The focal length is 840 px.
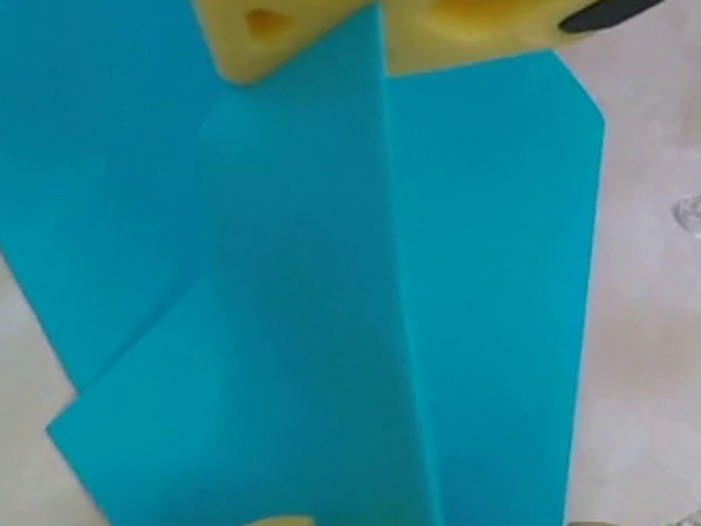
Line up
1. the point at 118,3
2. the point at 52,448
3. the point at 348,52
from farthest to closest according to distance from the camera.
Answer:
the point at 118,3 > the point at 52,448 > the point at 348,52

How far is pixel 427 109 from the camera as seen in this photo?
13.8 cm

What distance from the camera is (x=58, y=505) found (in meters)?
0.113

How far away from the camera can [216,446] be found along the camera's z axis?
0.374ft

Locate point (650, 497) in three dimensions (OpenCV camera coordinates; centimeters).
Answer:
(4.3, 3.4, 11.8)

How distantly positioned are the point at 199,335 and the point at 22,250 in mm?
29

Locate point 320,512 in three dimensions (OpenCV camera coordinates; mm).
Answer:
(-4, 31, 104)

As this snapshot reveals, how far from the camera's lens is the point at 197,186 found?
5.16 inches

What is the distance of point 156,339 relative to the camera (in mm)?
121

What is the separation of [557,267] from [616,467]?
3.2 cm

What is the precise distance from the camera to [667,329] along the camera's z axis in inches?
5.05

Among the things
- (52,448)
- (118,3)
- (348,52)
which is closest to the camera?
(348,52)

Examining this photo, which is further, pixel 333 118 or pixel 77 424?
pixel 77 424

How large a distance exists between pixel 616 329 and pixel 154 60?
0.085m

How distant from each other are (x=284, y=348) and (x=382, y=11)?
50mm

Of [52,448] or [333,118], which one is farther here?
[52,448]

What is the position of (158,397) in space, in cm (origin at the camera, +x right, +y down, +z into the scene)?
(-2.6, 1.8, 11.7)

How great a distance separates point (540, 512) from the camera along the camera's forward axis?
115 millimetres

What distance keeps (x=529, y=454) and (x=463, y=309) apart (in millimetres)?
23

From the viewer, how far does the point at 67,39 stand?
13.9cm

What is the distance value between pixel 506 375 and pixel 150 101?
0.070m

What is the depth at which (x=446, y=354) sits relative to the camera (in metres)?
0.122

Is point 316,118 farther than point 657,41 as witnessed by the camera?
No
